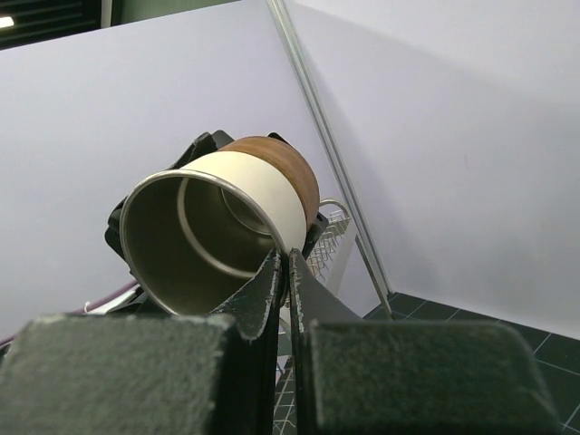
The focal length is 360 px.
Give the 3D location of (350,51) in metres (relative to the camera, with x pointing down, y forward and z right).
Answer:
(-0.392, 0.832, 0.139)

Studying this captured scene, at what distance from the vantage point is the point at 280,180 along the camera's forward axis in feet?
0.509

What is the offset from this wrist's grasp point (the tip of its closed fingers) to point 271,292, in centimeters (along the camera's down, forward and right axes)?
(0.3, -4.8, -0.3)

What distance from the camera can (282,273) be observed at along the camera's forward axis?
0.120 metres

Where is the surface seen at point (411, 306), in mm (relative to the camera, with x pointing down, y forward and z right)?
(250, 984, 335)

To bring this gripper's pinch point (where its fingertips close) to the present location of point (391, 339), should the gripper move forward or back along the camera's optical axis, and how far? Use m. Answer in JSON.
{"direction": "back", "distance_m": 0.116}

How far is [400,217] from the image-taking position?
0.942 metres

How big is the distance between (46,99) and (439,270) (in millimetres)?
965

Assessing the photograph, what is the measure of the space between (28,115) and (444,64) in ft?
2.640

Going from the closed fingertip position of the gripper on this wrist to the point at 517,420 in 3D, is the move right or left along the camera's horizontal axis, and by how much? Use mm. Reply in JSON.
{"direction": "right", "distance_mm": 22}

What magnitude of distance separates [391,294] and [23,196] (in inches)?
37.94

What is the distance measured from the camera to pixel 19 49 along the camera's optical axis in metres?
0.675

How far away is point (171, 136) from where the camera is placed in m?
0.814

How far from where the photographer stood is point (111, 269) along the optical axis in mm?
760

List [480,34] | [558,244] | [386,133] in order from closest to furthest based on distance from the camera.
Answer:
[480,34]
[558,244]
[386,133]

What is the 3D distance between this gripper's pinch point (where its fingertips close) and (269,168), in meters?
0.041

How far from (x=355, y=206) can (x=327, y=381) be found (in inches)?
41.06

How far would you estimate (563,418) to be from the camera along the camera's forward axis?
0.549 metres

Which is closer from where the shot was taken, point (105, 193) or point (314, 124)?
point (105, 193)

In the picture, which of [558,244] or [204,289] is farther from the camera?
[558,244]

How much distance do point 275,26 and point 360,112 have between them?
0.323 metres

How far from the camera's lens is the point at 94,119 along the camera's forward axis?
737 mm

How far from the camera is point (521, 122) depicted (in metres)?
0.598

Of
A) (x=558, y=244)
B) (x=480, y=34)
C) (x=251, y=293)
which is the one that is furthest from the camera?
(x=558, y=244)

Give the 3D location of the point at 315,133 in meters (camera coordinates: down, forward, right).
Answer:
(-0.237, 1.008, 0.069)

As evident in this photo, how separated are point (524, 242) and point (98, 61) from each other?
94.2 centimetres

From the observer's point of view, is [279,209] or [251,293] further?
[279,209]
